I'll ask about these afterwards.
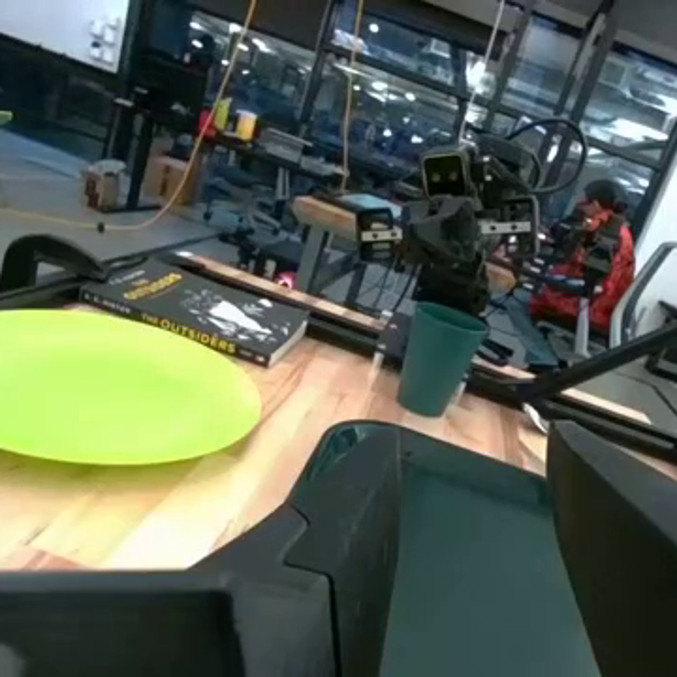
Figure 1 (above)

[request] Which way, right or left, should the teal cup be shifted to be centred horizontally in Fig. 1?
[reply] Left
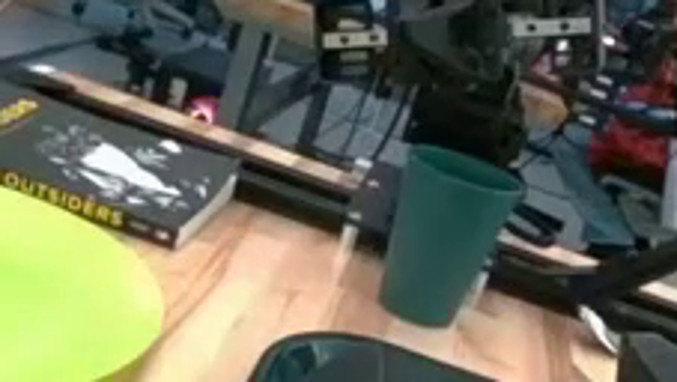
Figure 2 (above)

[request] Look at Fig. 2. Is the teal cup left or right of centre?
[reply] Right
